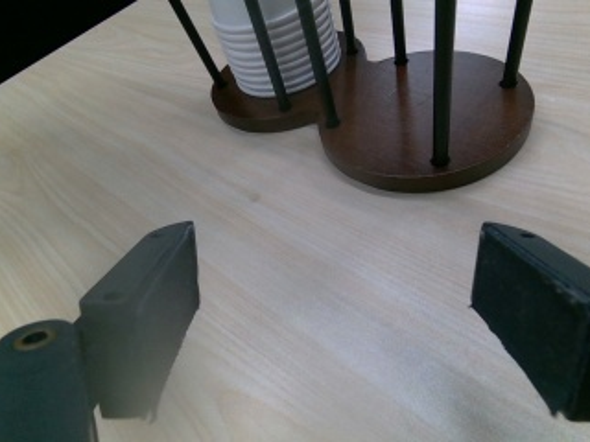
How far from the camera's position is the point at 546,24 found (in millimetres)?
243

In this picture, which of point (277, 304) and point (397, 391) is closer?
point (397, 391)

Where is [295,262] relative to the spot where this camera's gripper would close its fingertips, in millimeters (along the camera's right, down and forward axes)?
(-10, 12, 66)

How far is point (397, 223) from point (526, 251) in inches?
3.77

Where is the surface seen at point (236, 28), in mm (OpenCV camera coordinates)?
(-32, -106, 220)

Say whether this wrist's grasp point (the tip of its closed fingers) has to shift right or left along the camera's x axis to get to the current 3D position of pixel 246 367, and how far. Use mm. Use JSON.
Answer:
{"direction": "left", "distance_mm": 29}

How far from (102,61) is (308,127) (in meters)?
0.282

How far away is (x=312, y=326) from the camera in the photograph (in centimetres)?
15.5

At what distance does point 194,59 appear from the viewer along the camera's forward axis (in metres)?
0.346

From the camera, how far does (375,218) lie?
18.2 centimetres

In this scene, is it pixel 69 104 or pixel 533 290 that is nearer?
pixel 533 290

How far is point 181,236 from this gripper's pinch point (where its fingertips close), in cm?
4.3

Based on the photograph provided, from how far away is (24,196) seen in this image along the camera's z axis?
27.6 centimetres

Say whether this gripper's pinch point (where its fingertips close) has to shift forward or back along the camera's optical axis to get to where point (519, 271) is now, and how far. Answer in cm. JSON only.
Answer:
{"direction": "back", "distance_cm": 3.1}

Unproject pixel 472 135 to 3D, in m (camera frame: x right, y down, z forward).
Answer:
(0.082, -0.040, 0.184)

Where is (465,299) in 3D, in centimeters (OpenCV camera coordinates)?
(6.3, 2.9, 14.6)

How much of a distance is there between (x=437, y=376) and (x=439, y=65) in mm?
107

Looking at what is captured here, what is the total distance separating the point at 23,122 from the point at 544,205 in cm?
40.6

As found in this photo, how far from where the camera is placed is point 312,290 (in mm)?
166

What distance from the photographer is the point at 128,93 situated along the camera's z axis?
13.34 inches

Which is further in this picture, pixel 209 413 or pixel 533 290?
pixel 209 413

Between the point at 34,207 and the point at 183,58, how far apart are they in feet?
0.589

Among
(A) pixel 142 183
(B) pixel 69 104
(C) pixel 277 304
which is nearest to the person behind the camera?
(C) pixel 277 304

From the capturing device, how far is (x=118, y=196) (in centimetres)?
24.6

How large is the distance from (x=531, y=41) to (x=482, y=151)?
11.5cm

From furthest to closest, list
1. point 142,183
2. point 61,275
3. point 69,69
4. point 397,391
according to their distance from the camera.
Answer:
point 69,69
point 142,183
point 61,275
point 397,391

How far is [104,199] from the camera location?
247 millimetres
